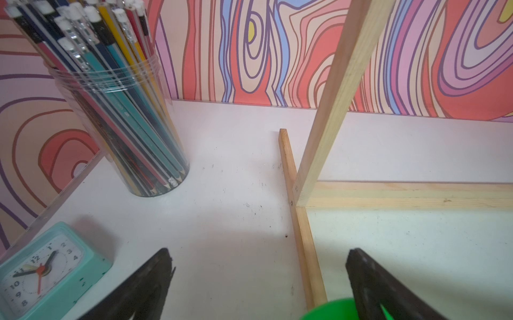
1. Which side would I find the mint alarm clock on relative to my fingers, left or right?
Left.
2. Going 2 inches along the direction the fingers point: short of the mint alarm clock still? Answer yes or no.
No.
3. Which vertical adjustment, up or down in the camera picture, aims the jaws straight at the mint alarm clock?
Down.
